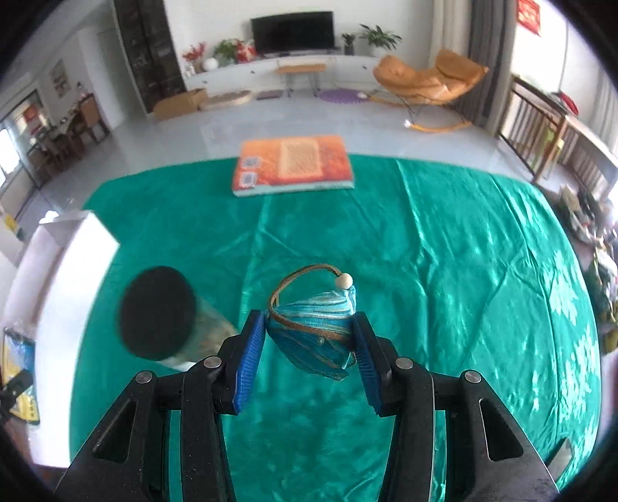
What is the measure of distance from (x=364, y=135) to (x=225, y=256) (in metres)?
1.550

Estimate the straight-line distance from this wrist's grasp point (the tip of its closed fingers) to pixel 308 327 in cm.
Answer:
1.9

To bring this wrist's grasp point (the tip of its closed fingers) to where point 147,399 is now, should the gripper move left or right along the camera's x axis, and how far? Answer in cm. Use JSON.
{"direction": "left", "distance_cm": 5.2}

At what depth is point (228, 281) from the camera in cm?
30.6

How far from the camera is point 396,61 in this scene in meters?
1.343

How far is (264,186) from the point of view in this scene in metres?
0.383

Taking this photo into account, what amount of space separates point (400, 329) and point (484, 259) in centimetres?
18.6

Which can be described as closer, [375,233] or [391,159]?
[375,233]

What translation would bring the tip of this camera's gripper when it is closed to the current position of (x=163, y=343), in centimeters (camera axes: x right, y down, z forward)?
(-11.1, 3.1, 2.2)

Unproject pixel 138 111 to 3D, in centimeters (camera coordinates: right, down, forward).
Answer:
(-282.0, -243.6, 272.2)

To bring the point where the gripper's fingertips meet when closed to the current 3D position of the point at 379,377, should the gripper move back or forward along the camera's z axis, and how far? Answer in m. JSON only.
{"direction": "back", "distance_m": 0.058}

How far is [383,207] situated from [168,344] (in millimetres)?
341

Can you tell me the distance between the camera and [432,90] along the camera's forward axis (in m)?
1.127

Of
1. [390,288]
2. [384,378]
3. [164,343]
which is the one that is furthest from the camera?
[390,288]

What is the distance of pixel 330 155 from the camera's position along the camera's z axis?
409 millimetres

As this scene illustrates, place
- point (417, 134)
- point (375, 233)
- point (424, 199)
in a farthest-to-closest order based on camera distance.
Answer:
1. point (417, 134)
2. point (424, 199)
3. point (375, 233)

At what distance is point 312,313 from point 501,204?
0.473 meters

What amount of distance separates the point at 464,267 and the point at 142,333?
0.387 metres

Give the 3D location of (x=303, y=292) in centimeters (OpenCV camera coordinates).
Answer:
(-0.3, 4.5, 28.9)

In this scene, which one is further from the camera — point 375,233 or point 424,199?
point 424,199

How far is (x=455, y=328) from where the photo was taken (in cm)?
24.1

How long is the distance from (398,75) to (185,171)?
177.5 cm

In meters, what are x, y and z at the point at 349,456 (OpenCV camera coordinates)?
(0.045, 0.206, 0.177)

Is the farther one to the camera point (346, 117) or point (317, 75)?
point (317, 75)

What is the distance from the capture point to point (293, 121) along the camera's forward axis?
1700mm

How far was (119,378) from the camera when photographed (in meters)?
0.227

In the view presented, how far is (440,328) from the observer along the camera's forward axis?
244mm
